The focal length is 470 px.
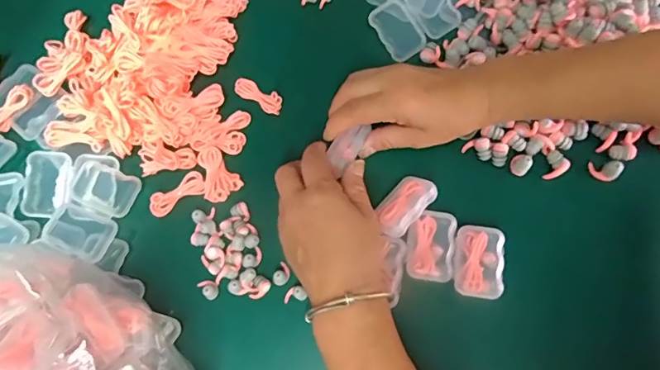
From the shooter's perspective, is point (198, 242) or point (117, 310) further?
point (198, 242)

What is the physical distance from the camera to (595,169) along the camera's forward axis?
1.331 feet

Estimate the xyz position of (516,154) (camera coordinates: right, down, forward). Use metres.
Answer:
(0.163, -0.026, 0.414)

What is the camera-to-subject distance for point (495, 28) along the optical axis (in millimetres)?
444

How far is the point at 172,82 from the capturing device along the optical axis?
0.403 m

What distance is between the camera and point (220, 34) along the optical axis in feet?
1.480

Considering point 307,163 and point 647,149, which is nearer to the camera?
point 307,163

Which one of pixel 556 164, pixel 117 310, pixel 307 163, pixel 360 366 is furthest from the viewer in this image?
pixel 556 164

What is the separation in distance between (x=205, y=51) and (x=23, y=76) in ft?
0.592

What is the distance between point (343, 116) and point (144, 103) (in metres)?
0.172

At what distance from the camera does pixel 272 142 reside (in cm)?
43.6

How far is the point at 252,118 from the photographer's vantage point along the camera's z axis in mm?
434

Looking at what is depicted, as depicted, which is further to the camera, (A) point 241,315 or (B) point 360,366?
(A) point 241,315

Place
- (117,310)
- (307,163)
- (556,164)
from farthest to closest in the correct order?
(556,164) > (307,163) > (117,310)

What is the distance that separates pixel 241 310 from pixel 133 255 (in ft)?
0.336

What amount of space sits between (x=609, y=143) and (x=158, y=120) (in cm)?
39.0

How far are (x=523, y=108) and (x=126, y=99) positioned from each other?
32.3 centimetres

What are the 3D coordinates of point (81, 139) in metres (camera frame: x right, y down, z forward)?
(-0.214, -0.040, 0.409)

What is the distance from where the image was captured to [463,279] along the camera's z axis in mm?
368

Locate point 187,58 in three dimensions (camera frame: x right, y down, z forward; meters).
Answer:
(-0.127, -0.113, 0.424)

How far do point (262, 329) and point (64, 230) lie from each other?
18.8 centimetres

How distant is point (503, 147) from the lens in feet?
1.337

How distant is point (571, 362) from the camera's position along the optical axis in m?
0.370
